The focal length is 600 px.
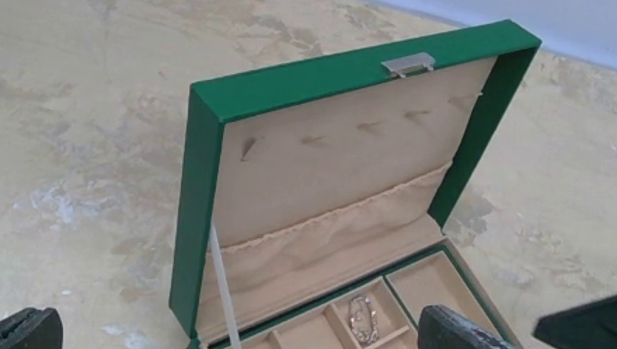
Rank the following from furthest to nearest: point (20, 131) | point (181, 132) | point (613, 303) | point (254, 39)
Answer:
point (254, 39) > point (181, 132) > point (20, 131) > point (613, 303)

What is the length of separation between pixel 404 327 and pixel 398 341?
12mm

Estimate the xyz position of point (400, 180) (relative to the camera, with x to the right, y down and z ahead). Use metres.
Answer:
(0.063, 0.005, 0.429)

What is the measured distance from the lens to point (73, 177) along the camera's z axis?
463 millimetres

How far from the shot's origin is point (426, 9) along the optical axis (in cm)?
78.6

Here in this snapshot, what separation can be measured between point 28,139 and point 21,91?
1.95 inches

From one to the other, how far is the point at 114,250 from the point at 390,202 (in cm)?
20.7

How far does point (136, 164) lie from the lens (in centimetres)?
48.9

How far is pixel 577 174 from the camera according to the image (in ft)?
2.257

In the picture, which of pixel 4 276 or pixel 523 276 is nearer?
pixel 4 276

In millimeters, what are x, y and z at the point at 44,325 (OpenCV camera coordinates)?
(-60, 34, 129)

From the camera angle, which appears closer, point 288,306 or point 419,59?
point 419,59

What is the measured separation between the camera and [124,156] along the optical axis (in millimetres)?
490

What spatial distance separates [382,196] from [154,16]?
0.318 metres

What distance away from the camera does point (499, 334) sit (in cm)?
45.1

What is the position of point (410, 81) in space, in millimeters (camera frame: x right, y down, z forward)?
(58, -53, 360)

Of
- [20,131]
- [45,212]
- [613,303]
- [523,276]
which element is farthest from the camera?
[523,276]

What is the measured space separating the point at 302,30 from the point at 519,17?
12.45 inches

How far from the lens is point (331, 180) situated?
37.6 cm

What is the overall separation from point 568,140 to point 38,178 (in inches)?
22.61

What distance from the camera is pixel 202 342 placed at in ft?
1.192

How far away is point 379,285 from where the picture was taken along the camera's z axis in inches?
17.40
